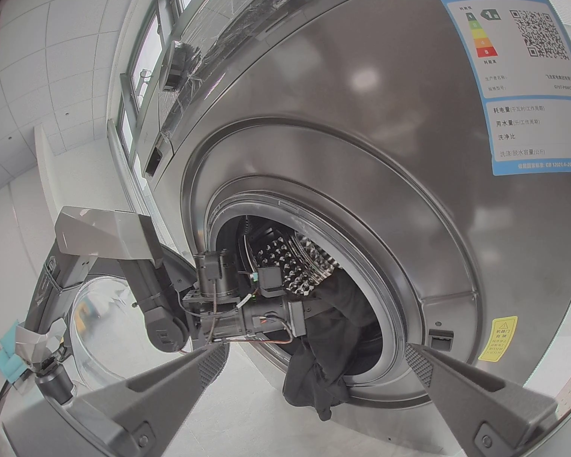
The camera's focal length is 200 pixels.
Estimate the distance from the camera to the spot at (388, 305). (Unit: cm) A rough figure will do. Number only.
14

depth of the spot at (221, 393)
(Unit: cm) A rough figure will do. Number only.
60

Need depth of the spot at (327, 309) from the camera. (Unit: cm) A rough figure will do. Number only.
25

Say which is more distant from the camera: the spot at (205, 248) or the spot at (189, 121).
spot at (205, 248)

